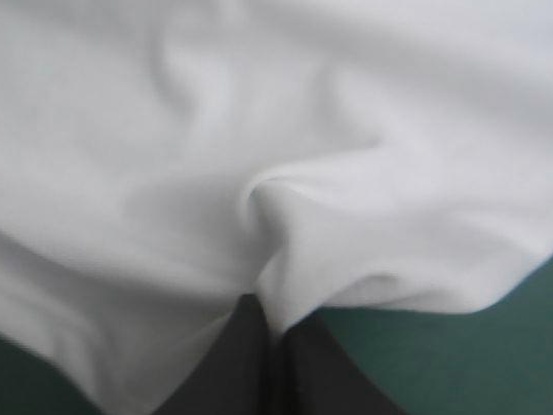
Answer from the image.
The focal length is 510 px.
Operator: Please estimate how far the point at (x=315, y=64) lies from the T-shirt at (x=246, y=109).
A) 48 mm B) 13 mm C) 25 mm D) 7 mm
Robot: C
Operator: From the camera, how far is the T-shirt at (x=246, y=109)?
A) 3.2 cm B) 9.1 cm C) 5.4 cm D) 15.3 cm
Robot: D
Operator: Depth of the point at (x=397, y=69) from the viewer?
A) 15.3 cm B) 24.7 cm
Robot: A
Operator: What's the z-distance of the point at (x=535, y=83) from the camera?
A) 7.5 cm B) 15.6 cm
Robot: B
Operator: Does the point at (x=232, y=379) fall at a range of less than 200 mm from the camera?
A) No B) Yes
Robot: B
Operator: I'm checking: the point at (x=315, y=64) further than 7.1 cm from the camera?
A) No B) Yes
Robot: B
